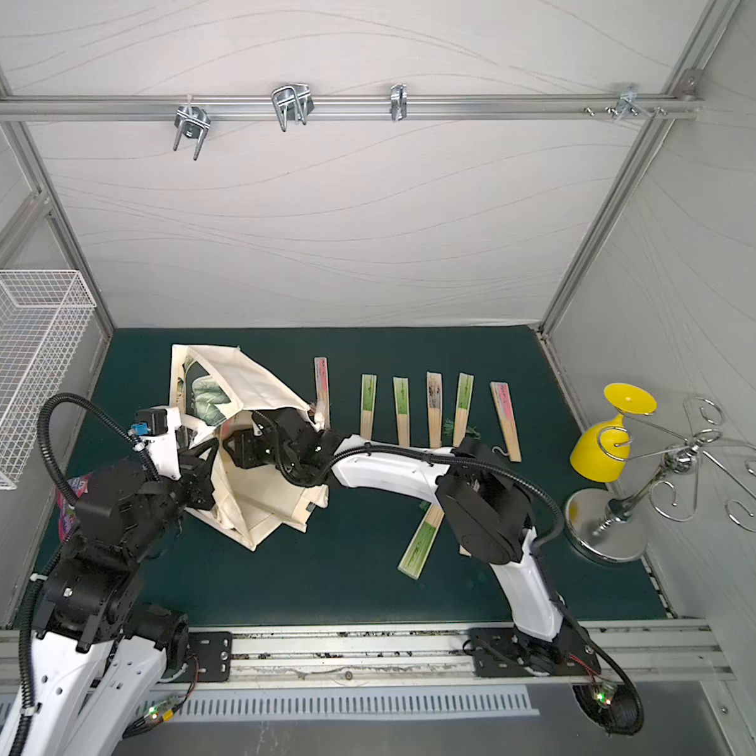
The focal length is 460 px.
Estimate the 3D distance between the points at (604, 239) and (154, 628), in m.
1.170
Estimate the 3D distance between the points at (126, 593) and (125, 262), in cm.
83.4
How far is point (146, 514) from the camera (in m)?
0.503
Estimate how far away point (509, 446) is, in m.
1.008
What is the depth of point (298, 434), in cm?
71.2
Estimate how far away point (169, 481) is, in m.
0.581
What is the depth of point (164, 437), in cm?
57.6
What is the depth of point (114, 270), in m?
1.122
